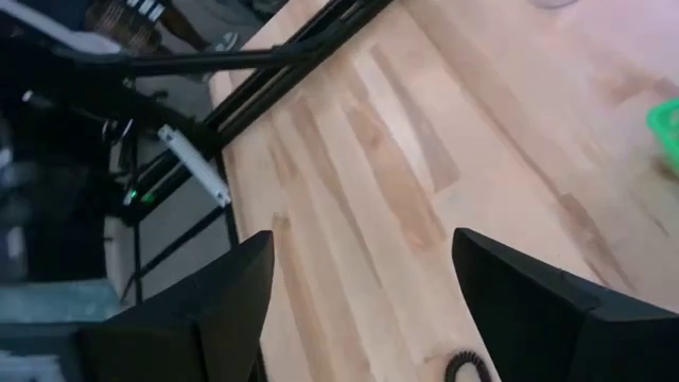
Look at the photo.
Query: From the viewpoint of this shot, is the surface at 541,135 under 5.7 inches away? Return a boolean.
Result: False
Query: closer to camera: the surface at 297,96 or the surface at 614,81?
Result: The surface at 614,81
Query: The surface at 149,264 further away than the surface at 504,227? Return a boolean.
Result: True
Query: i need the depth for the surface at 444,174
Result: 14.4 inches
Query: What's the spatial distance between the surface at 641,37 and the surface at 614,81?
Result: 1.7 inches
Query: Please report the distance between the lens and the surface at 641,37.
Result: 11.9 inches
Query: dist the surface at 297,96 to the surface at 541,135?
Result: 13.6 inches
